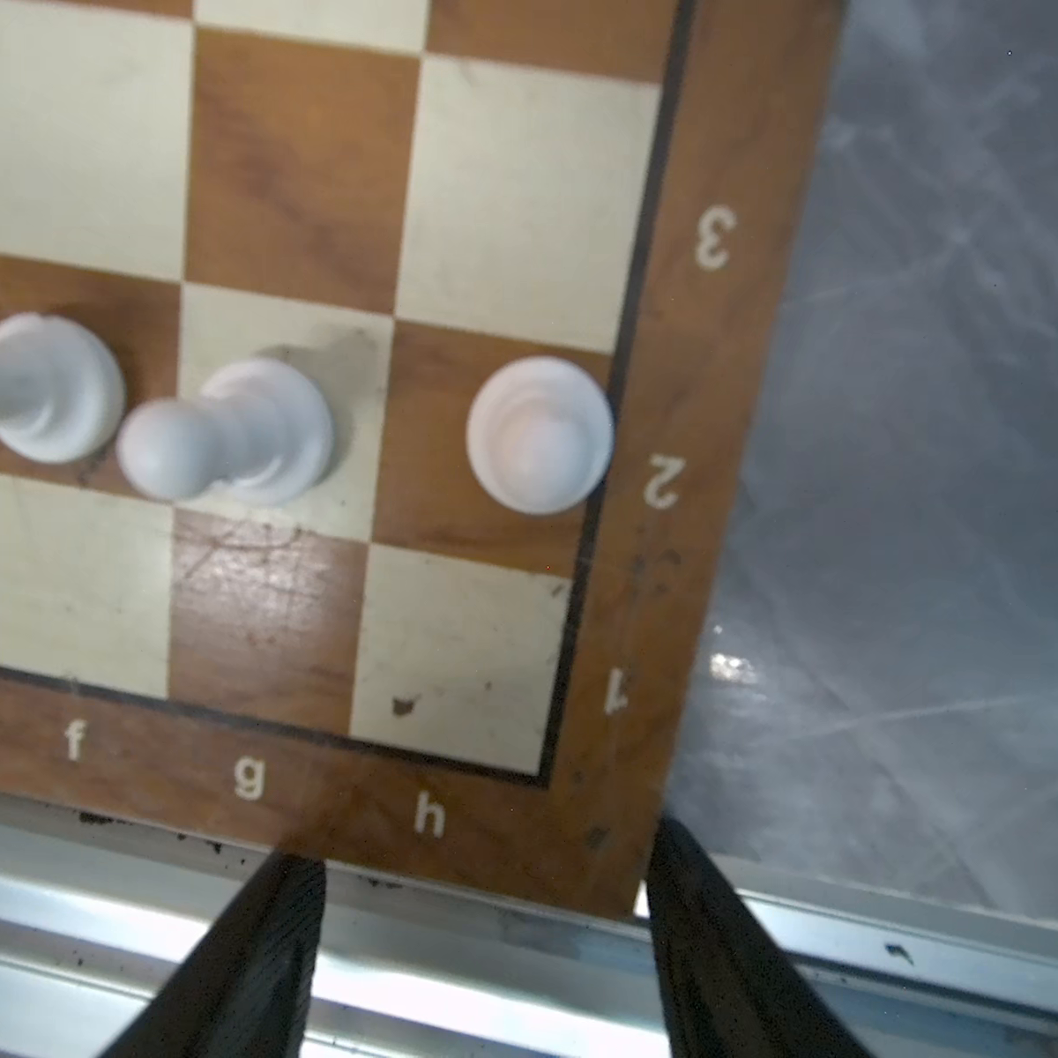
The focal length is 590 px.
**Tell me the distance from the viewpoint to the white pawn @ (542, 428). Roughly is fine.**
From where the picture was taken, the white pawn @ (542, 428) is about 6 centimetres away.

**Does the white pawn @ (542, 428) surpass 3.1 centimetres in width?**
no

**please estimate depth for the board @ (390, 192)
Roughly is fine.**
Along the camera's viewing axis, the board @ (390, 192) is 7 centimetres out.

